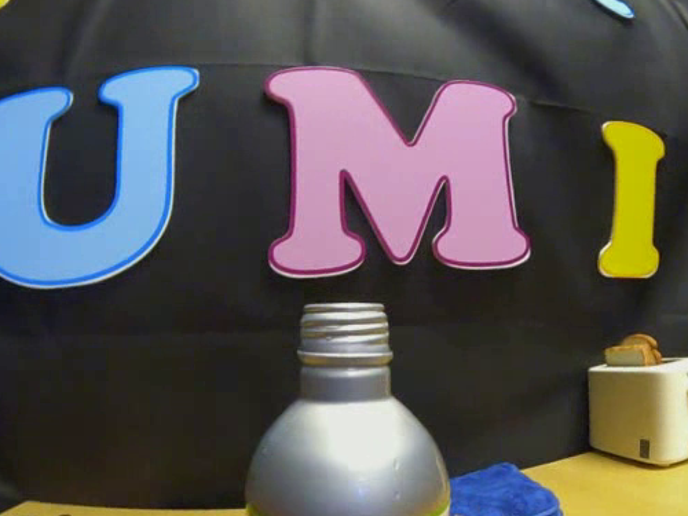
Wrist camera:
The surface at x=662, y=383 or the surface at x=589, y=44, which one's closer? surface at x=662, y=383
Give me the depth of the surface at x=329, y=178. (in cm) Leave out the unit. 46.0
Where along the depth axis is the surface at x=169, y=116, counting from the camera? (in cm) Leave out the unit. 44.2
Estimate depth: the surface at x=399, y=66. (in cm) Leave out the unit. 50.7
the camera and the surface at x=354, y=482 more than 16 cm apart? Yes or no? no
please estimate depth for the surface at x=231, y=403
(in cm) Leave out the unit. 41.1
